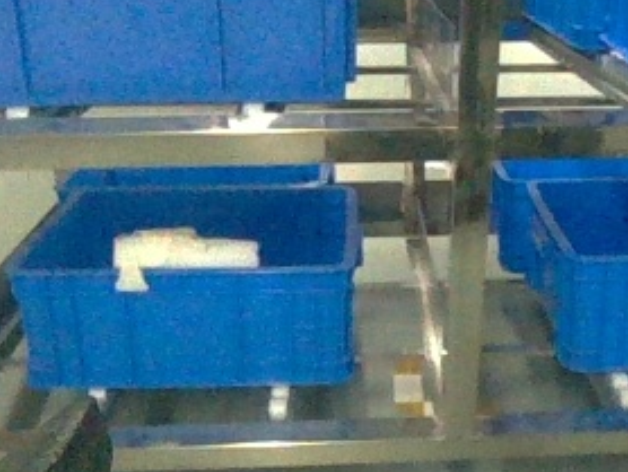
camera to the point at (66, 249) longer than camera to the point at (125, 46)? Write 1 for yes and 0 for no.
1
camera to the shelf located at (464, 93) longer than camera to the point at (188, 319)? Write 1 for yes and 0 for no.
0
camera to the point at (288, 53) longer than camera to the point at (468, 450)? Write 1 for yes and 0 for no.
0
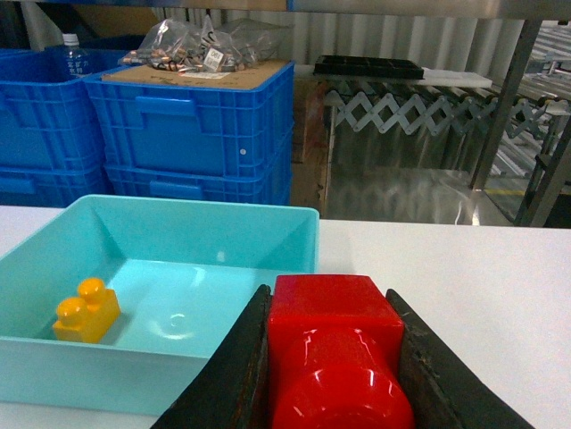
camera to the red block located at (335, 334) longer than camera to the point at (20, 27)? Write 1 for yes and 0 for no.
0
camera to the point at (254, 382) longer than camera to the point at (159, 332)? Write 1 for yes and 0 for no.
0
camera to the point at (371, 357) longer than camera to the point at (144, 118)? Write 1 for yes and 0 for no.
0
